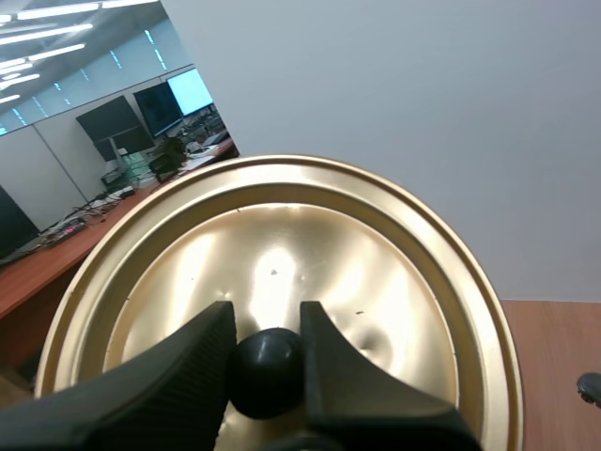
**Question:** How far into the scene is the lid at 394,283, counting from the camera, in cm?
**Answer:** 14.1 cm

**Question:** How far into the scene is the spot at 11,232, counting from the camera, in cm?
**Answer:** 207.7 cm

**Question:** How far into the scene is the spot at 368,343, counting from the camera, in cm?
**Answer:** 13.5 cm

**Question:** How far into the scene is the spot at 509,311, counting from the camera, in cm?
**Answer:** 60.3 cm

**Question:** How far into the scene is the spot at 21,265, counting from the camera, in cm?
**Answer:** 193.0 cm

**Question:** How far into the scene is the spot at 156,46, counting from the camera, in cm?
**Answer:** 357.4 cm

